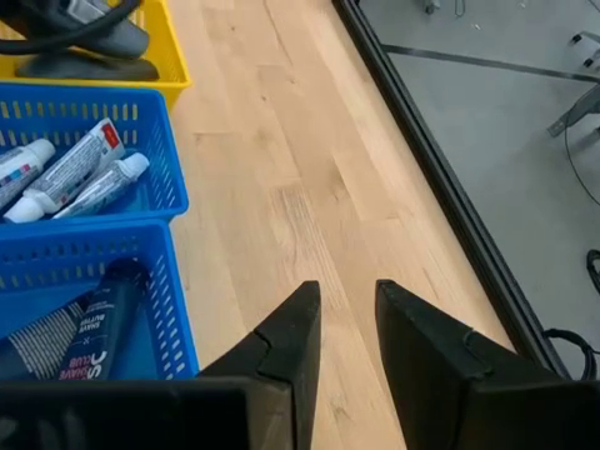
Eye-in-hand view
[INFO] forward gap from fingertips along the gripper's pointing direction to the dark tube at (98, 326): 10.0 centimeters
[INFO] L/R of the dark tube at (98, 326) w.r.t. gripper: Left
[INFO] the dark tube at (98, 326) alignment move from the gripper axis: Left: 13.1 centimeters, then down: 7.9 centimeters
